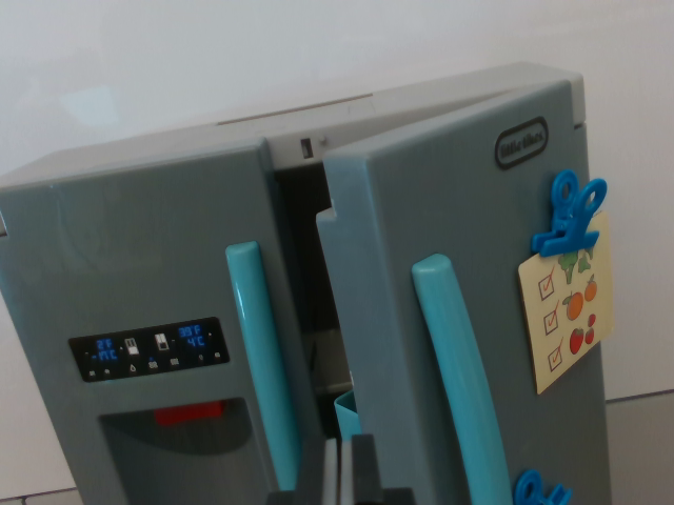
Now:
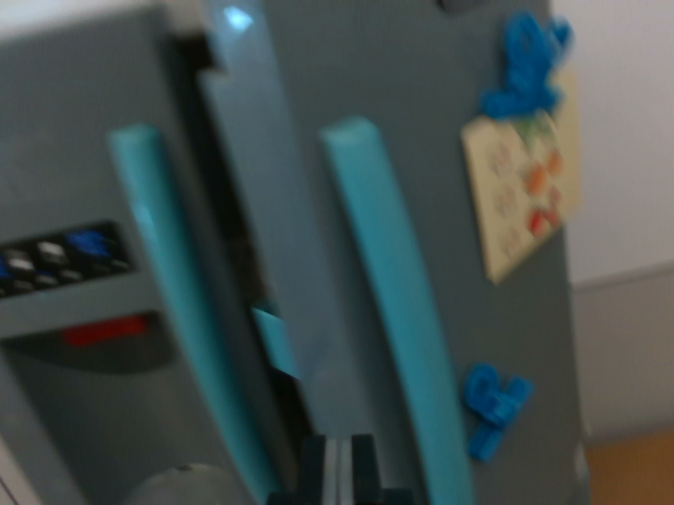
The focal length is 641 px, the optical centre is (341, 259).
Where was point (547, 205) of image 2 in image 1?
[585, 328]
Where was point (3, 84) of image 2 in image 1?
[144, 206]
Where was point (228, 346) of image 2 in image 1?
[299, 434]
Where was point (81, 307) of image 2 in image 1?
[178, 391]
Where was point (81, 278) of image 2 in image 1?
[182, 365]
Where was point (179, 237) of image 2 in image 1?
[270, 336]
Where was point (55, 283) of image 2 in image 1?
[159, 369]
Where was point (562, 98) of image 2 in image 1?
[598, 238]
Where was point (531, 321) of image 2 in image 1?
[570, 431]
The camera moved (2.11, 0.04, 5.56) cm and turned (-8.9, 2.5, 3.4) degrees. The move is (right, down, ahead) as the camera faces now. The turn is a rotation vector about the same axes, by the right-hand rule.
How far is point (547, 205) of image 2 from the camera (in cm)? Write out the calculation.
In image 1: (585, 328)
Lens distortion: small
Corrected for the turn = (585, 328) rotated by (8.9, -2.5, -3.4) degrees = (553, 214)
Disparity in y = 214 - 205 = 9 px, too small to triangulate
Estimated depth: about 30.8 cm
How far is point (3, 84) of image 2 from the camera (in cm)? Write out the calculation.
In image 1: (144, 206)
Lens distortion: small
Corrected for the turn = (144, 206) rotated by (8.9, -2.5, -3.4) degrees = (102, 115)
Disparity in x = 102 - 3 = 99 px
Pixels from centre = 102 - 341 = -239 px
Depth = (focal length * move right - pixels from centre * move ahead) / disparity = (641 * 2.11 - (-239) * 5.56) / 99 = (1352.51 - (-1328.84)) / 99 = 2681.35 / 99 = 27.1 cm
